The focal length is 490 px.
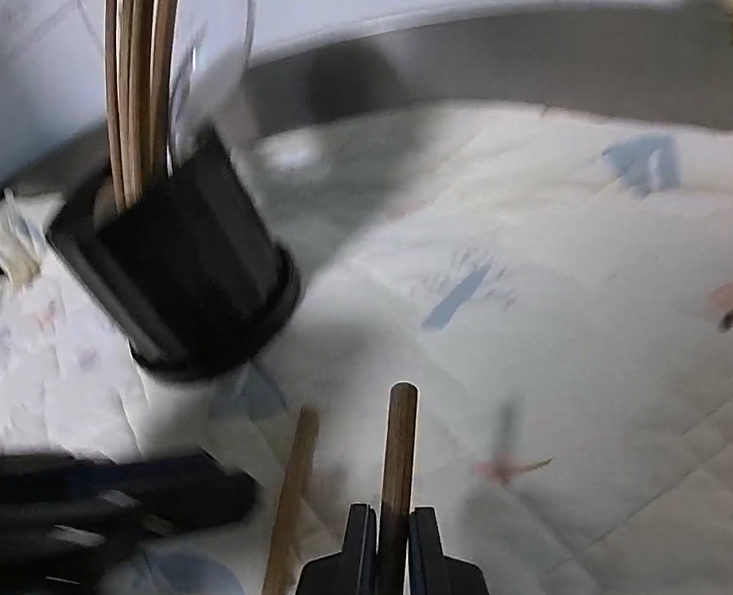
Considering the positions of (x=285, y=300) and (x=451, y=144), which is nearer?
(x=285, y=300)

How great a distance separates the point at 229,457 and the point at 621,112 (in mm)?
301

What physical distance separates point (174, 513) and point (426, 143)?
253mm

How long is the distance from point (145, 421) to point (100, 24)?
312 millimetres

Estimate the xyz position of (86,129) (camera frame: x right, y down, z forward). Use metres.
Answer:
(-0.249, -0.163, 0.370)

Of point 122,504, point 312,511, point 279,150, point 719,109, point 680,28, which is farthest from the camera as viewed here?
point 279,150

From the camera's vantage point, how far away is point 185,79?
176mm

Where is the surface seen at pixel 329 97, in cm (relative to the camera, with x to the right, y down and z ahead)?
(-2.5, -13.5, 30.6)

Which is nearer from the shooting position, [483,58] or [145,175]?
[145,175]

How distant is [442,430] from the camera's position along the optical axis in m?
0.19

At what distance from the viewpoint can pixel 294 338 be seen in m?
0.26

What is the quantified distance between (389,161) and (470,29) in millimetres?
102

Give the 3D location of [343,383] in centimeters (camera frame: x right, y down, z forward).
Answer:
(-1.1, 4.0, 22.4)

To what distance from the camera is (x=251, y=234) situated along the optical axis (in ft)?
0.80

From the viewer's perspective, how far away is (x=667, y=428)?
0.525ft

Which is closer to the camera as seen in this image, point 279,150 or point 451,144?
point 451,144

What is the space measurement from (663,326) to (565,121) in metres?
0.14

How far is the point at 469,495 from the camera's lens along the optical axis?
6.60 inches

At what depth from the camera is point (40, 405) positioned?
291mm

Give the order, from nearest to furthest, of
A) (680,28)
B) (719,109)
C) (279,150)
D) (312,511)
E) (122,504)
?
(122,504)
(312,511)
(680,28)
(719,109)
(279,150)

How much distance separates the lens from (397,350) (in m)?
0.23

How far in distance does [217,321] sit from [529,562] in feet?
0.59

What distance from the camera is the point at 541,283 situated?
0.755ft
